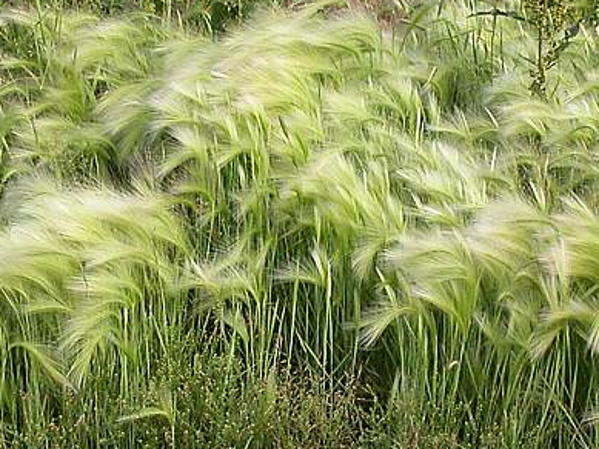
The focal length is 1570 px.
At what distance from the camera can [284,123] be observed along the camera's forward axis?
3378mm

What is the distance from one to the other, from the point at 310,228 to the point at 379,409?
1.33 ft

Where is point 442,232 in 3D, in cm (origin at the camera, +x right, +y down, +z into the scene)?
(28, 2, 306)

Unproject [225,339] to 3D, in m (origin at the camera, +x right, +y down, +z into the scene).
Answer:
(-0.15, 0.23, 3.21)

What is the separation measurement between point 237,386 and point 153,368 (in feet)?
0.57

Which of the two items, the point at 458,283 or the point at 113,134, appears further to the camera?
the point at 113,134

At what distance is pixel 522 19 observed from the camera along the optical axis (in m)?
3.99

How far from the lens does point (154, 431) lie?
2.94 m

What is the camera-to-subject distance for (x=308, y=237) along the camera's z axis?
3.31 m

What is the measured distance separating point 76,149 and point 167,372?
2.53 ft

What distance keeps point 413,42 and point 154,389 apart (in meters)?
1.73

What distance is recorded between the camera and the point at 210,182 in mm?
3328

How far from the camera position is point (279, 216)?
325 cm

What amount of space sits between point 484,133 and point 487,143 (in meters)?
0.20

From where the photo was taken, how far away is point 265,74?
3.54 meters

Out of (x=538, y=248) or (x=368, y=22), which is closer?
(x=538, y=248)

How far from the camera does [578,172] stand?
11.8ft

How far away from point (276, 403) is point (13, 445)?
516mm

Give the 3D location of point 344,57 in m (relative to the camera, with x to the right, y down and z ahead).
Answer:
(0.11, -0.42, 3.99)

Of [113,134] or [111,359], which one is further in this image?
[113,134]

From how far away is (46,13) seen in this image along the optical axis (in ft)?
13.7
